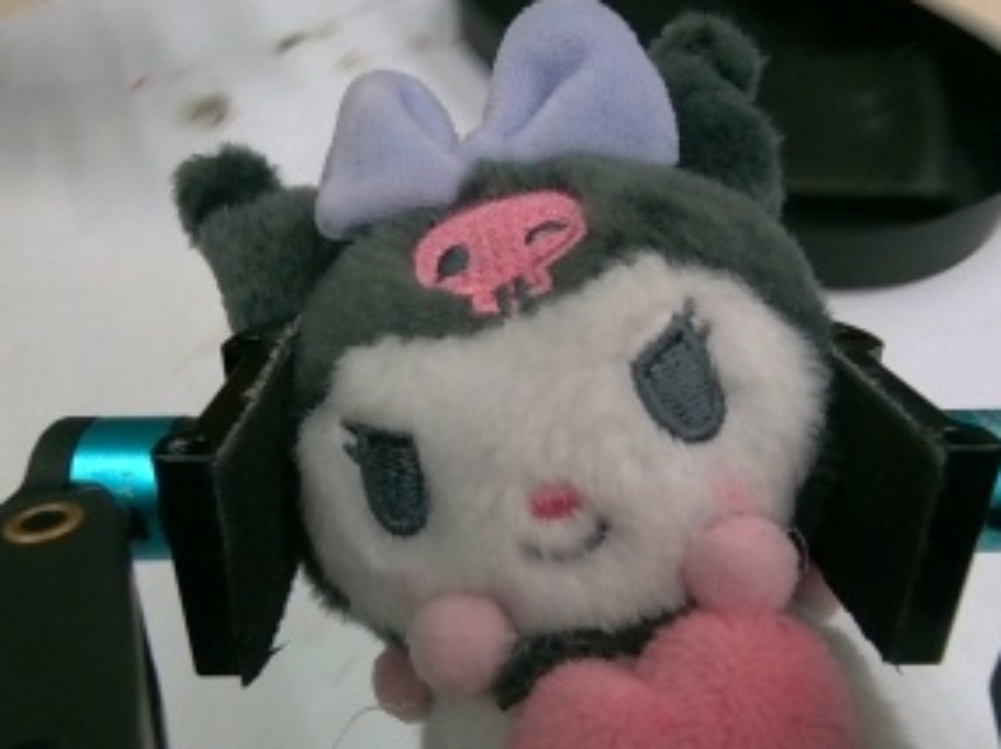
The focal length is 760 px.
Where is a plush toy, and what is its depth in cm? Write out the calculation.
Location: (537, 278)
Edge pixels: (304, 520), (822, 385)
Size in the image = √((822 − 304)² + (520 − 385)²) = 535 px
True size ≈ 6.2 cm
Distance = focal length × true size ÷ size in the image = 760 × 6.2 ÷ 535 = 8.8 cm
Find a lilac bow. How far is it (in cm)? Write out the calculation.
Location: (579, 96)
Edge pixels: (334, 142), (655, 70)
Size in the image = √((655 − 334)² + (142 − 70)²) = 329 px
True size ≈ 4.3 cm
Distance = focal length × true size ÷ size in the image = 760 × 4.3 ÷ 329 = 9.9 cm
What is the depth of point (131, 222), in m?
0.323
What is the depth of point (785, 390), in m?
0.085
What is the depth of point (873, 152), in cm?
27.8
